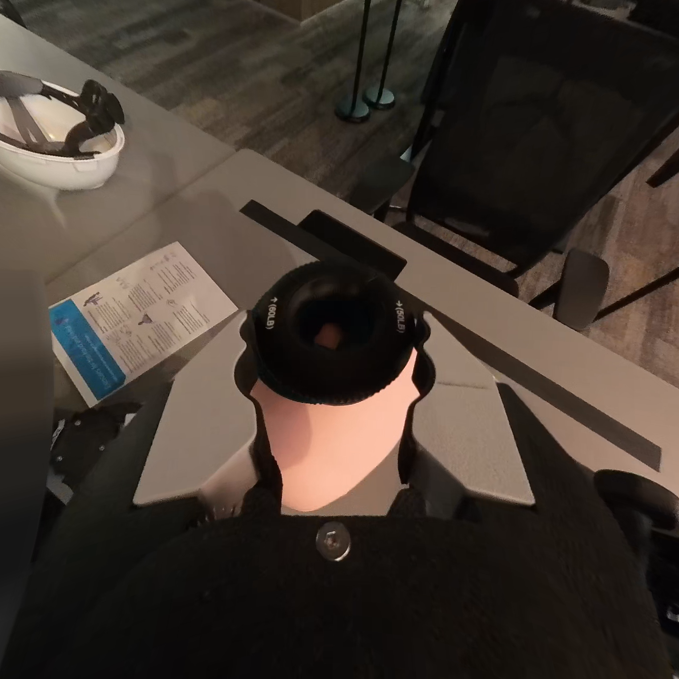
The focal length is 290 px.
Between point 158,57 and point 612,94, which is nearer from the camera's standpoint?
point 612,94

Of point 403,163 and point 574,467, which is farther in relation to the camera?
point 403,163

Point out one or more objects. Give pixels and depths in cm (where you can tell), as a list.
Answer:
- black office chair (535,121): 72.1 cm
- white hard hat (52,140): 63.3 cm
- printed leaflet (138,318): 53.5 cm
- black ribbed rubber ring (327,382)

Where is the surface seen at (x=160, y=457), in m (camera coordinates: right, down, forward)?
(-0.042, 0.027, 0.068)

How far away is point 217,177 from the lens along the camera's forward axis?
703 mm

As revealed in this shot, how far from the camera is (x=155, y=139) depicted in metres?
0.752

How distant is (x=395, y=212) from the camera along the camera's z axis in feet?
5.576

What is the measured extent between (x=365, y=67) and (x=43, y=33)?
2350 mm

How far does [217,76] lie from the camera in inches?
80.67

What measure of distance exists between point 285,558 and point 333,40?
3.502 meters

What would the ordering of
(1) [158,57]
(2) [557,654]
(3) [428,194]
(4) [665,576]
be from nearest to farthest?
1. (2) [557,654]
2. (4) [665,576]
3. (3) [428,194]
4. (1) [158,57]

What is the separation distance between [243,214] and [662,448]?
0.942 meters

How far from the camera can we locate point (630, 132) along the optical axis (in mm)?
660

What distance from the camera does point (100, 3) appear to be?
7.546 feet

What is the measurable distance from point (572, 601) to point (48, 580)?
0.279 feet

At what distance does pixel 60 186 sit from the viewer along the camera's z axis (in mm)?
596

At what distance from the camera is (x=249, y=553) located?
4.9 centimetres

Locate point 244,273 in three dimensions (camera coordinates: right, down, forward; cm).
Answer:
(-19.7, -13.7, 59.9)
